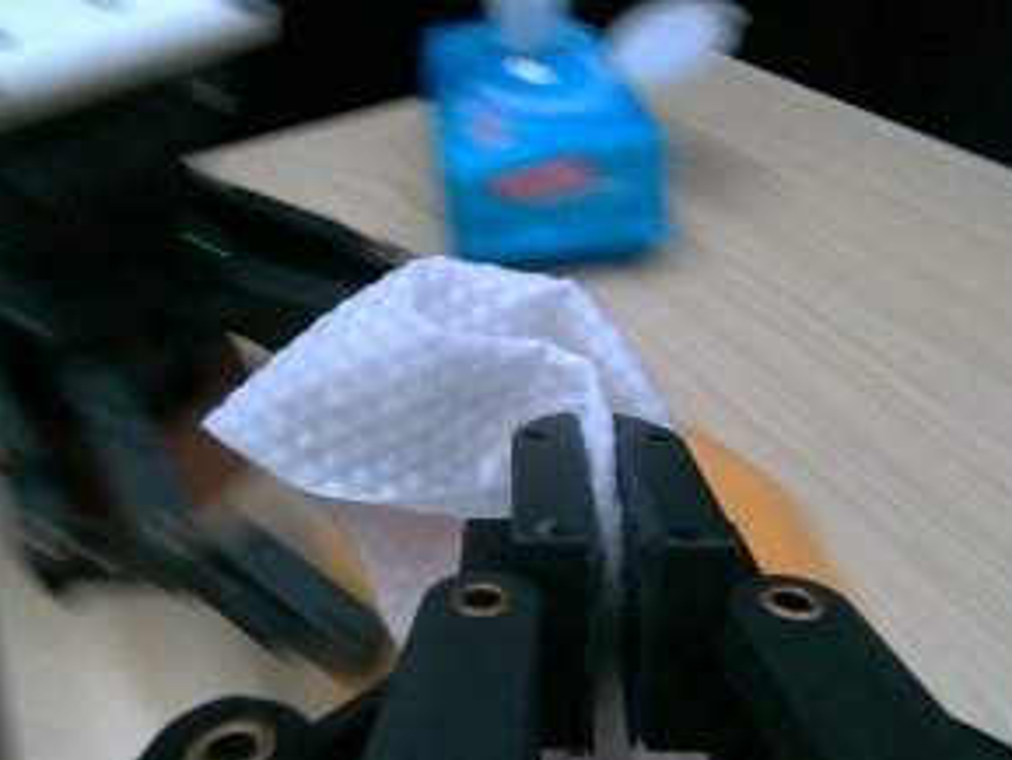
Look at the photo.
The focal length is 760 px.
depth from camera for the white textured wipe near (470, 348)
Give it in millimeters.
108 mm
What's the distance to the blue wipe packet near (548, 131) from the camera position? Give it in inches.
14.8 in
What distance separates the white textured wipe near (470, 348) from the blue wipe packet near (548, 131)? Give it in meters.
0.301 m
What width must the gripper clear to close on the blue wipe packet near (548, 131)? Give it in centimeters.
10.9 cm
